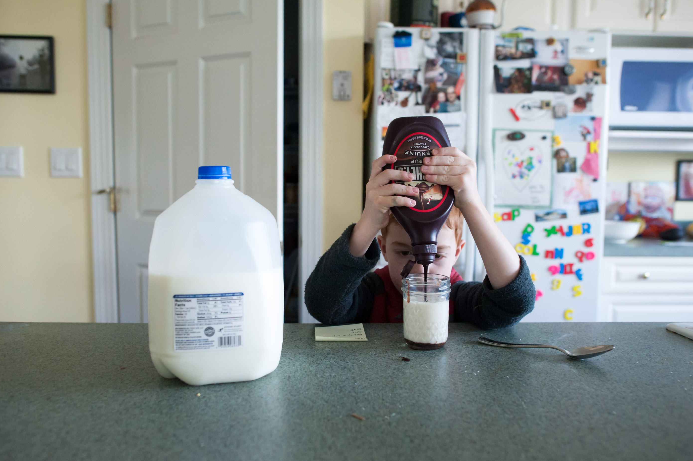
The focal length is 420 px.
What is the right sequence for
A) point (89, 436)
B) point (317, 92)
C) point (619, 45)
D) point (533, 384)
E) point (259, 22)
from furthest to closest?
point (619, 45) > point (317, 92) > point (259, 22) > point (533, 384) > point (89, 436)

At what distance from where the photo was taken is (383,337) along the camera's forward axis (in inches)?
26.9

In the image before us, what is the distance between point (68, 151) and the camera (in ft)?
6.01

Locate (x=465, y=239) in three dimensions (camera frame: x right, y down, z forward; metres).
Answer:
(0.50, 0.04, 1.78)

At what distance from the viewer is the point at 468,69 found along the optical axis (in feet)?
5.70

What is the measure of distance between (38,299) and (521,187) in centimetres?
217

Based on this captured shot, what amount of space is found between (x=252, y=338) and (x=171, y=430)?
13 centimetres

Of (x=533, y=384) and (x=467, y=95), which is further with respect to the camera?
(x=467, y=95)

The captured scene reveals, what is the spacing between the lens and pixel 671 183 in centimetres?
240

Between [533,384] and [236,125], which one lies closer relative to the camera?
[533,384]

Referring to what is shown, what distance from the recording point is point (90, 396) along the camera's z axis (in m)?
0.47

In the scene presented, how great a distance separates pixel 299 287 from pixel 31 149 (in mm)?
1313

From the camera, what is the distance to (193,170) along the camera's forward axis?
1672mm

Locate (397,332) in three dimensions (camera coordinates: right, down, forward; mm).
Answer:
(86, 172, 710)

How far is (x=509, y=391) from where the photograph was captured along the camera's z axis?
1.59ft

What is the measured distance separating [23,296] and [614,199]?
9.93ft

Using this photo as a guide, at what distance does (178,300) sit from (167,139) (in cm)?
141

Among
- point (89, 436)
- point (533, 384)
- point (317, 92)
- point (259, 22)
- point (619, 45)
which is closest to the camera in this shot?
point (89, 436)

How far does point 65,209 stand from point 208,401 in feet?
5.87

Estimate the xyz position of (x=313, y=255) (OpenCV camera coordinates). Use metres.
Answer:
(-0.15, 0.11, 1.85)

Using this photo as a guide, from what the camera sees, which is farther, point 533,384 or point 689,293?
point 689,293

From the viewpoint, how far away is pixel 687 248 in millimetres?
1939

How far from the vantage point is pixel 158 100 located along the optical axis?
5.59ft
